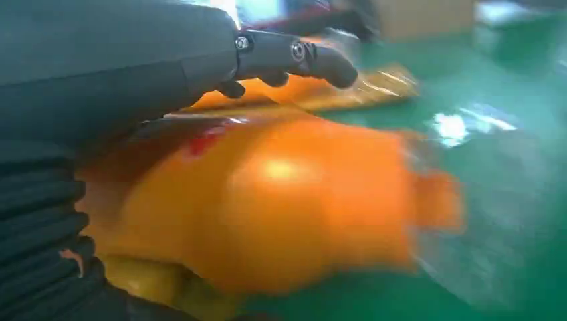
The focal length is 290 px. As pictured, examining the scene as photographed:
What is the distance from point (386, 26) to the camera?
656 millimetres

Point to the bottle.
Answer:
[281,201]
